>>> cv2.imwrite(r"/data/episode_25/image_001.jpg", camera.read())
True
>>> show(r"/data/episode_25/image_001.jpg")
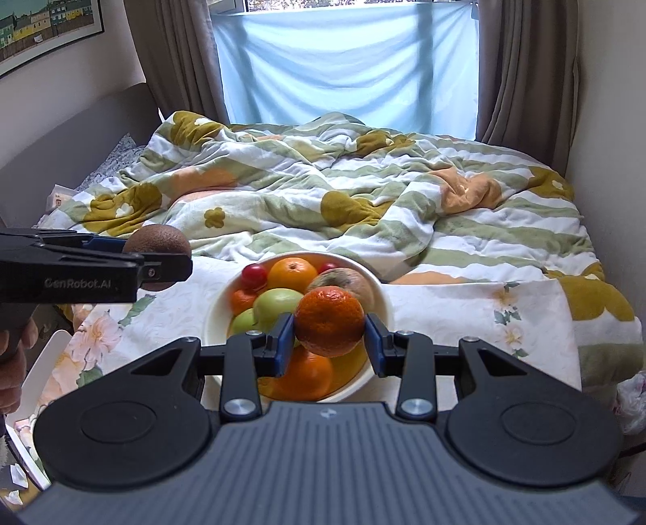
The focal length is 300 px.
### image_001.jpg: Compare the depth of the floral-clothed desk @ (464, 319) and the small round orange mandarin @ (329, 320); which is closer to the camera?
the small round orange mandarin

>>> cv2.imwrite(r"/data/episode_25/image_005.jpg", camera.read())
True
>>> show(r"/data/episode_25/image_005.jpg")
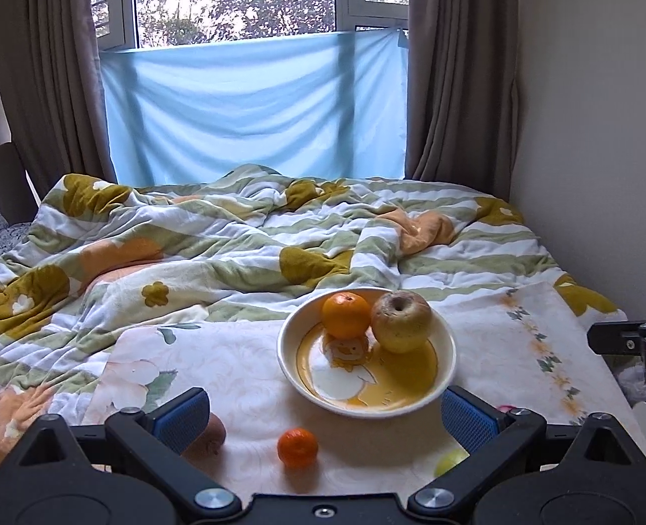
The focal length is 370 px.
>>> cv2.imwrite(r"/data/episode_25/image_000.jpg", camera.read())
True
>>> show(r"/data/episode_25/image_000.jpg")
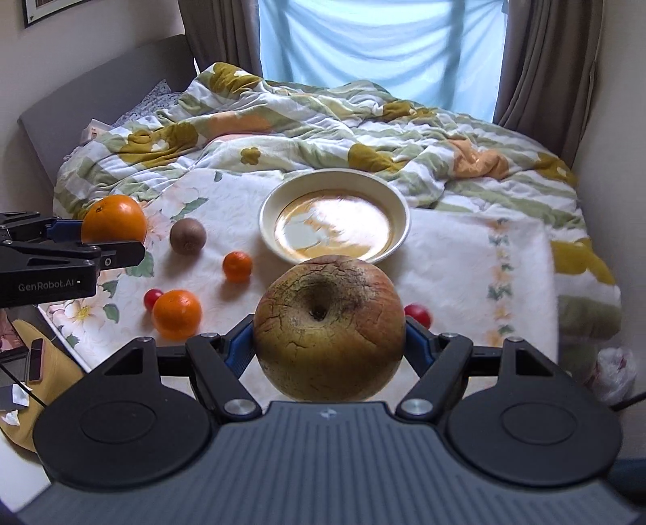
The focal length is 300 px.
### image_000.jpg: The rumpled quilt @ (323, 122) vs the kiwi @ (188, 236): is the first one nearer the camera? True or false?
false

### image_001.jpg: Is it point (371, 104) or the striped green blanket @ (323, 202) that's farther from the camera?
point (371, 104)

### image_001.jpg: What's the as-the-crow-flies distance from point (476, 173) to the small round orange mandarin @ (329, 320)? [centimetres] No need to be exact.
95 cm

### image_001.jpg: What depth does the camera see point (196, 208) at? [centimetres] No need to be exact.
80 cm

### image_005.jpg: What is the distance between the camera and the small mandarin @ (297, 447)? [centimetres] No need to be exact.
29 cm

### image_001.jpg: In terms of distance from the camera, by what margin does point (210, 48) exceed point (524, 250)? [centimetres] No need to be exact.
53 cm

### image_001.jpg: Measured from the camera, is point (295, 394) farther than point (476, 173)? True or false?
false

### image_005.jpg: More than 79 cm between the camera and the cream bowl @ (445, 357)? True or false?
false

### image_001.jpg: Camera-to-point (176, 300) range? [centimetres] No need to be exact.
37 cm

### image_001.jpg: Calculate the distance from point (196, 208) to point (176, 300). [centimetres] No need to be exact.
49 cm

